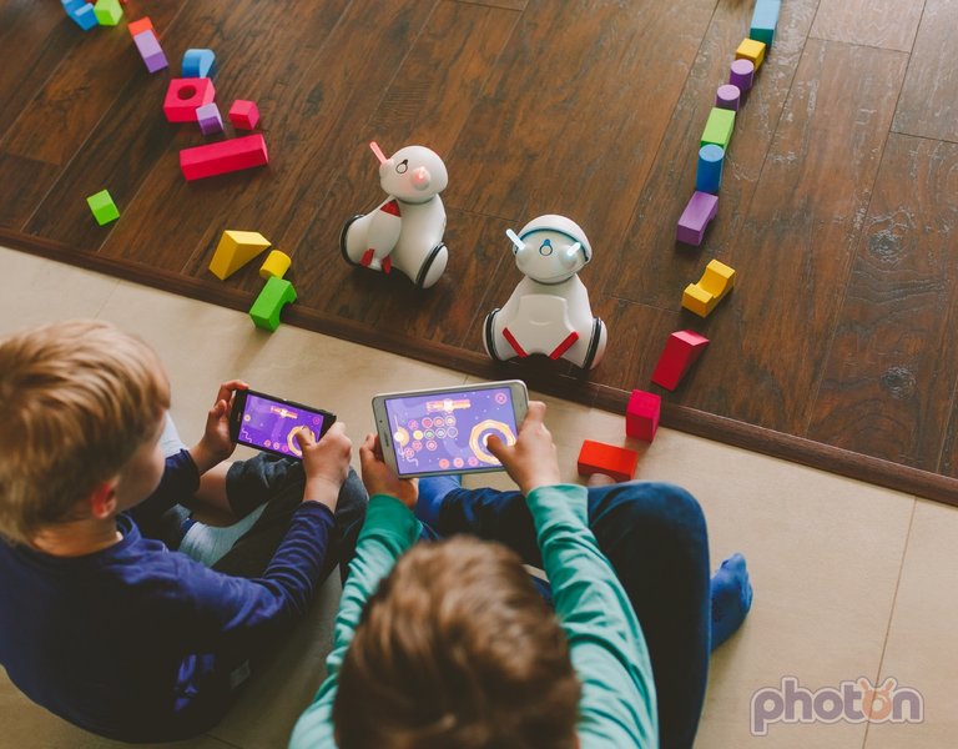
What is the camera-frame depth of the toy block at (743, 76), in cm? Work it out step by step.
Opposite edges: (742, 58), (742, 93)
Real size across the line of sight ~ 6.0 cm
Apparent size = 93 - 58 = 35 px
Focal length ~ 990 px
Depth = focal length * real size / apparent size = 990 * 6.0 / 35 = 169.7 cm
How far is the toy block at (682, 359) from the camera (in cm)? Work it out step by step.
Opposite edges: (693, 331), (656, 385)
Real size across the line of sight ~ 9.7 cm
Apparent size = sqrt((693 - 656)**2 + (385 - 331)**2) = 65 px
Depth = focal length * real size / apparent size = 990 * 9.7 / 65 = 147.7 cm
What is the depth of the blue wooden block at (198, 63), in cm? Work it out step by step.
Opposite edges: (181, 63), (215, 63)
Real size across the line of sight ~ 6.7 cm
Apparent size = 215 - 181 = 34 px
Depth = focal length * real size / apparent size = 990 * 6.7 / 34 = 195.1 cm
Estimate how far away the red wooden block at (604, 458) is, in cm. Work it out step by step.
Opposite edges: (578, 456), (637, 467)
Real size across the line of sight ~ 8.5 cm
Apparent size = sqrt((637 - 578)**2 + (467 - 456)**2) = 60 px
Depth = focal length * real size / apparent size = 990 * 8.5 / 60 = 140.2 cm
